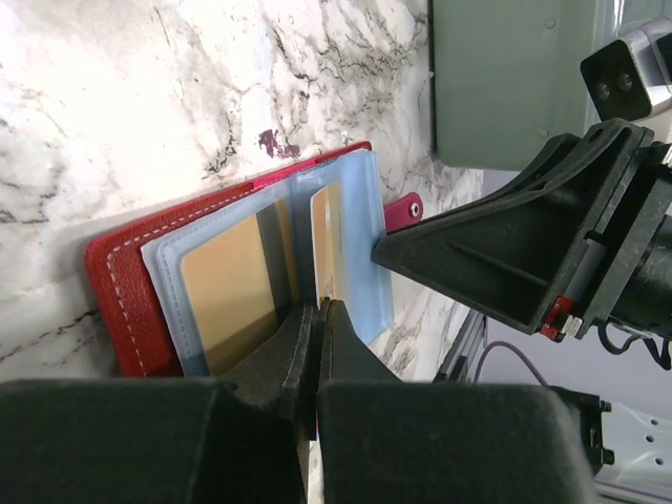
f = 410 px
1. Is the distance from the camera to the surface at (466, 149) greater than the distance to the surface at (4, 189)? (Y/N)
Y
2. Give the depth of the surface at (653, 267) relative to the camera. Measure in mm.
Around 184mm
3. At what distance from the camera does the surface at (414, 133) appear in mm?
Around 293mm
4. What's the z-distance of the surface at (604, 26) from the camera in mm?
Around 256mm
